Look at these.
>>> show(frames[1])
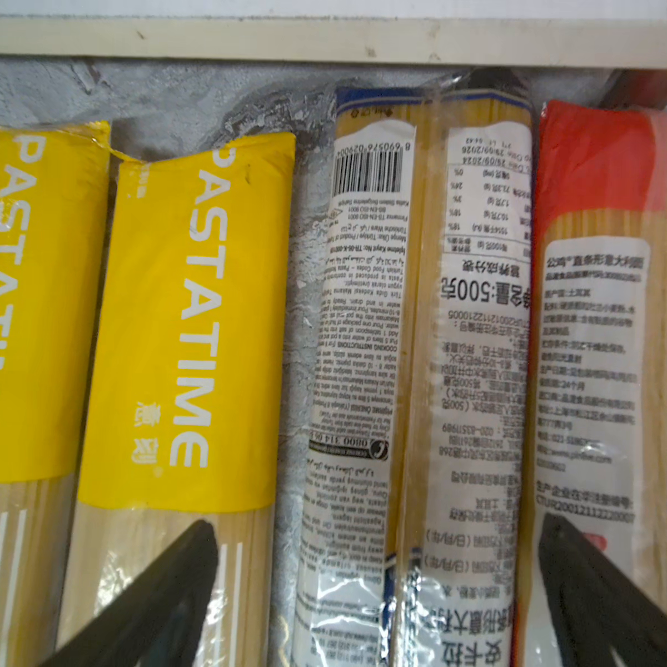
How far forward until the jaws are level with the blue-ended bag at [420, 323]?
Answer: approximately 6.8 centimetres
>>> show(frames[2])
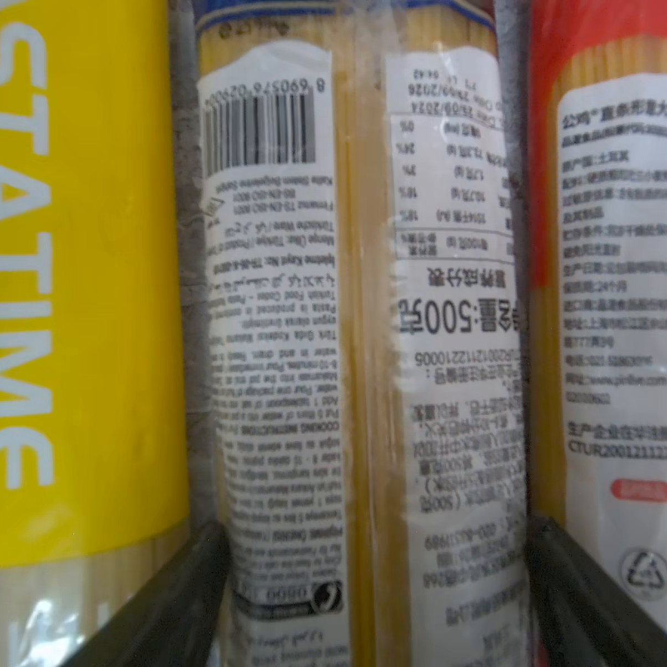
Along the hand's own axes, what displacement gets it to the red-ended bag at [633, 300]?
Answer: right: 6.7 centimetres; up: 5.1 centimetres; forward: 2.4 centimetres
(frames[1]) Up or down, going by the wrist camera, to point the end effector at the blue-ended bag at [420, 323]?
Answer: up
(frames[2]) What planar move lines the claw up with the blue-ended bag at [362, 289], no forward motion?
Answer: left: 0.1 centimetres; up: 5.3 centimetres
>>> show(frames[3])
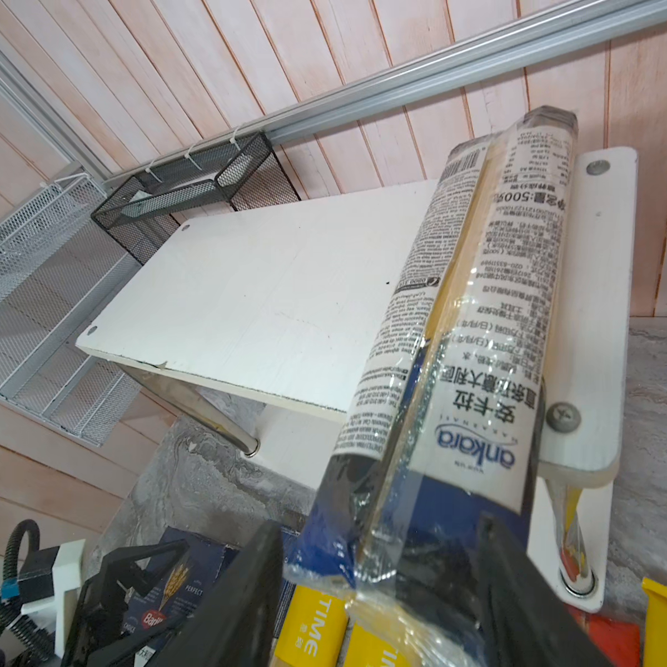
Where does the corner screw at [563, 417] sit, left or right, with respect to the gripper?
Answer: right
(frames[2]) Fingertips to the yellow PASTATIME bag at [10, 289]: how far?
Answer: approximately 9.9 centimetres
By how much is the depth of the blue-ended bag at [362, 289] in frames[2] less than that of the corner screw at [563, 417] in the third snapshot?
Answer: 5.3 centimetres
